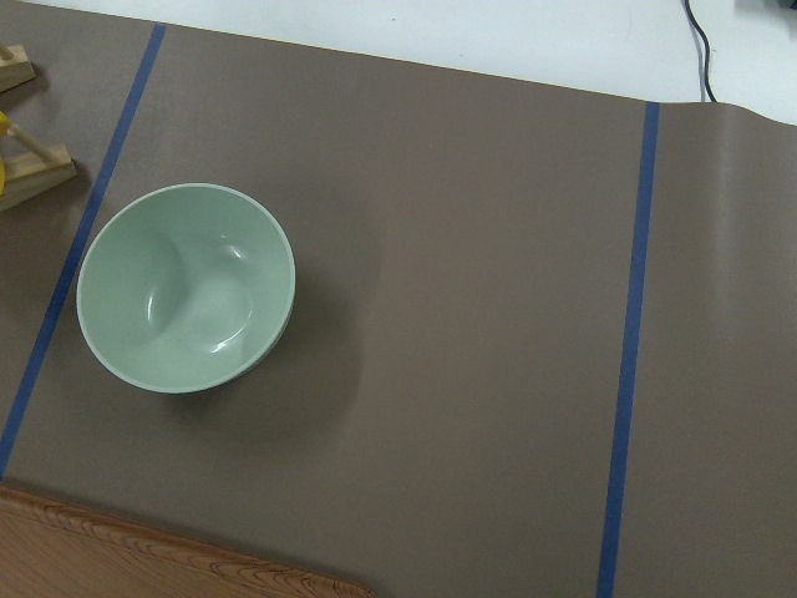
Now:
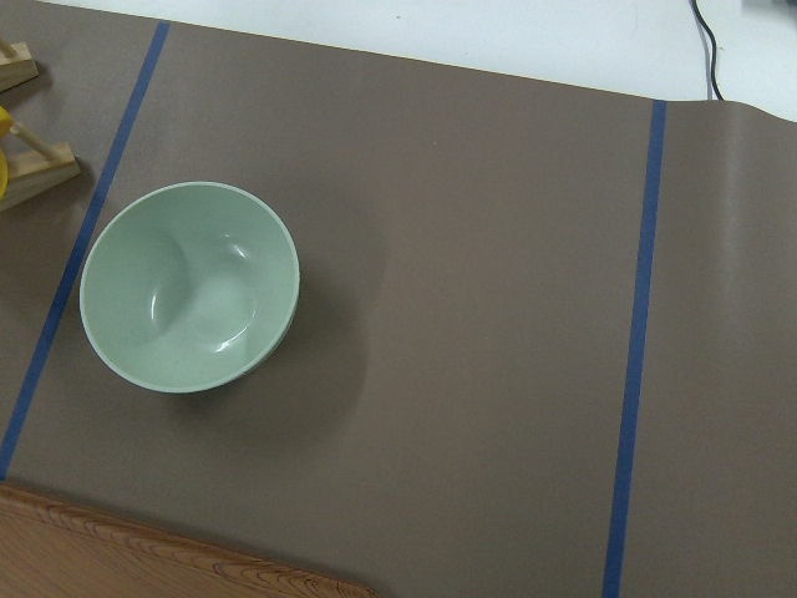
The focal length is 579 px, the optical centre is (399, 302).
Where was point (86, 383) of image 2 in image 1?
[83, 383]
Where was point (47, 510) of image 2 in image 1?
[45, 510]
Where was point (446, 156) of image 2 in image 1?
[441, 158]
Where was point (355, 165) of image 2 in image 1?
[351, 166]
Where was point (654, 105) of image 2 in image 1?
[647, 107]
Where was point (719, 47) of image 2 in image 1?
[711, 49]
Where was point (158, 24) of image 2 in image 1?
[155, 26]
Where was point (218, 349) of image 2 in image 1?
[215, 349]
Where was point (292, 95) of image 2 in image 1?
[288, 97]
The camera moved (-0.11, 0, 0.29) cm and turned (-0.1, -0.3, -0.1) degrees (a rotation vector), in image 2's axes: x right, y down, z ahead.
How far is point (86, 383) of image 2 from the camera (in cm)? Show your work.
Same point in image 1: (83, 383)
Lens distortion: small
Corrected for the turn = (83, 383) rotated by (0.1, 0.3, 0.1) degrees = (87, 381)
Disparity in y = 381 - 383 = -2 px, too small to triangulate
Depth ~ 39.4 cm
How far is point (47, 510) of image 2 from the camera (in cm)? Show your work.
Same point in image 1: (45, 510)
Lens distortion: small
Corrected for the turn = (45, 510) rotated by (0.1, 0.3, 0.1) degrees = (49, 508)
Disparity in x = 49 - 47 = 2 px, too small to triangulate
Depth ~ 36.2 cm
